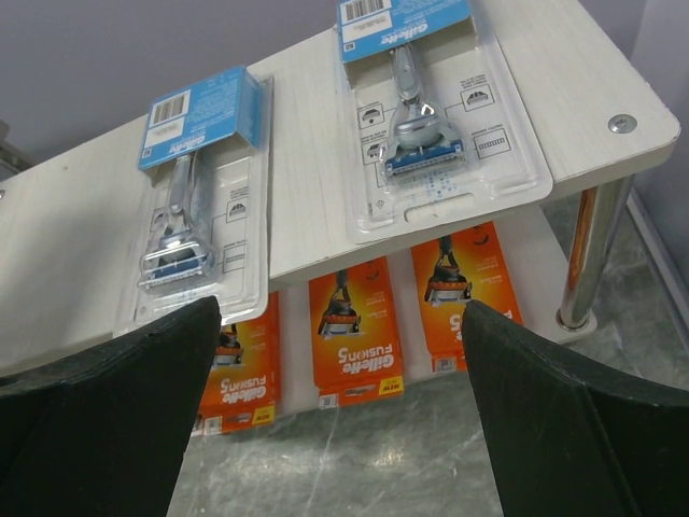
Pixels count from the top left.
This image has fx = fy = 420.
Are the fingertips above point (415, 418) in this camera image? Yes.
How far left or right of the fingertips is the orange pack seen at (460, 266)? Close to 4.9 inches to the right.
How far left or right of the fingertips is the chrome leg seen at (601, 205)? Close to 5.9 inches to the right.
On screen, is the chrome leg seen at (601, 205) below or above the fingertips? In the picture, the chrome leg seen at (601, 205) is above the fingertips.
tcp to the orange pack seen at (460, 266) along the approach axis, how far 8.5 inches along the approach axis.
